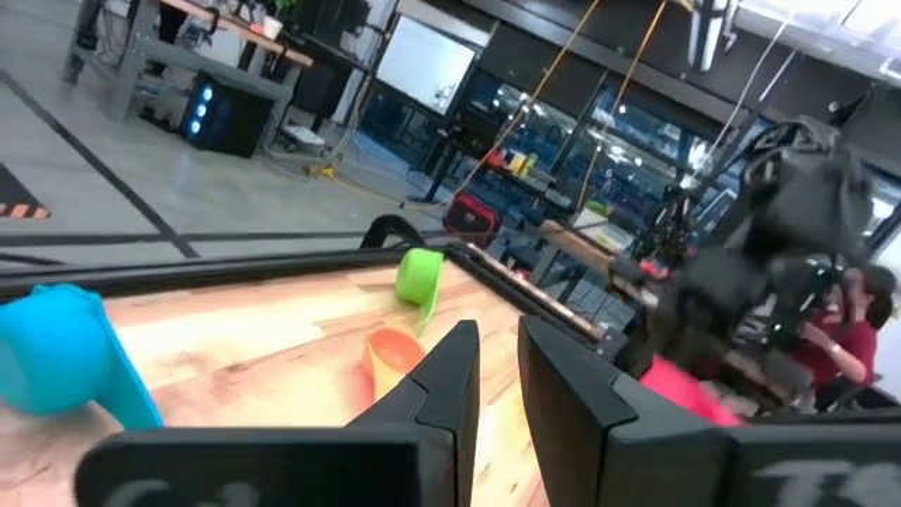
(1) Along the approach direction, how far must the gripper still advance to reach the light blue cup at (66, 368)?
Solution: 3.8 in
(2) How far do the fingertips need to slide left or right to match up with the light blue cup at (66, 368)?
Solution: 8.0 in to the left
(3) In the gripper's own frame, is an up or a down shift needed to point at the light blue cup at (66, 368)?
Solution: down
